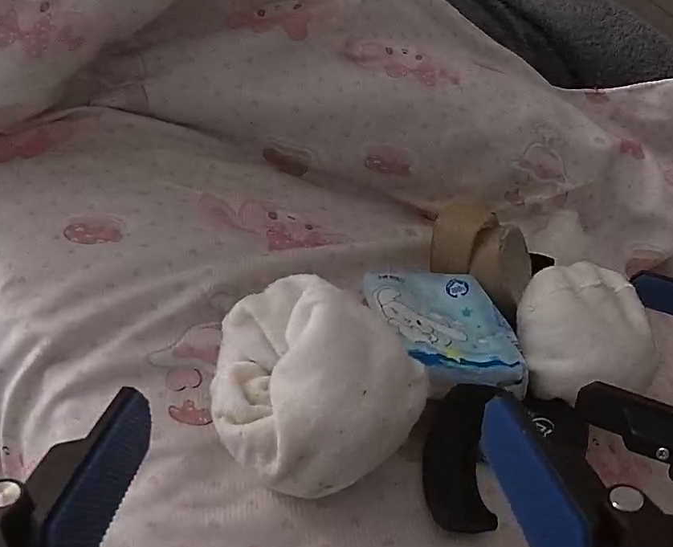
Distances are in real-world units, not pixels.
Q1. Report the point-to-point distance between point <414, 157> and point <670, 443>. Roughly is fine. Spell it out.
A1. Twenty-one centimetres.

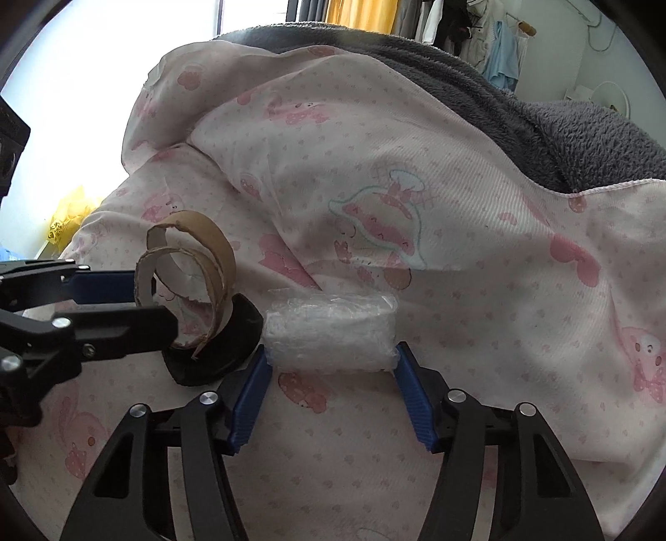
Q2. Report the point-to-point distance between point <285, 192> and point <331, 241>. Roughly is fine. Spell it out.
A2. Four centimetres.

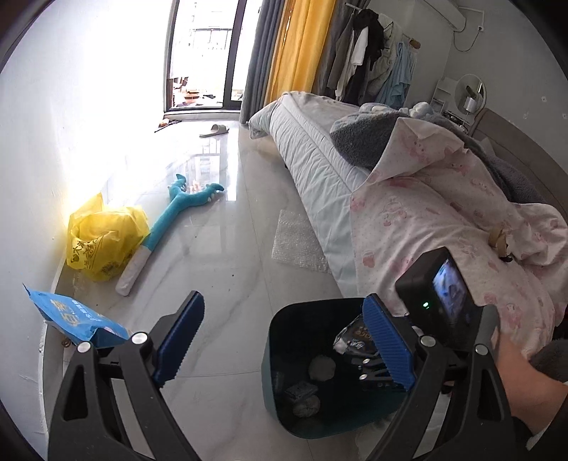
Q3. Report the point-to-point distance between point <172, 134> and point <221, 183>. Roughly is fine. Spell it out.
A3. Eighty-four centimetres.

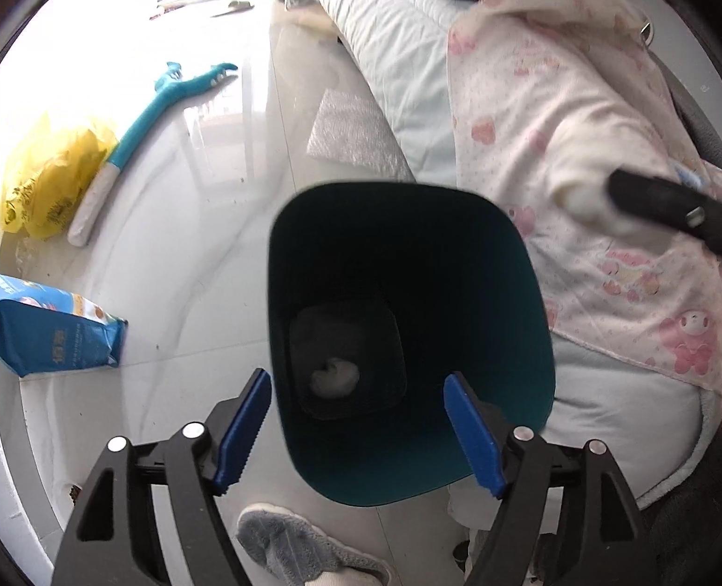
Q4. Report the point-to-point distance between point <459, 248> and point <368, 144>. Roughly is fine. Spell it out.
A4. Forty-three centimetres.

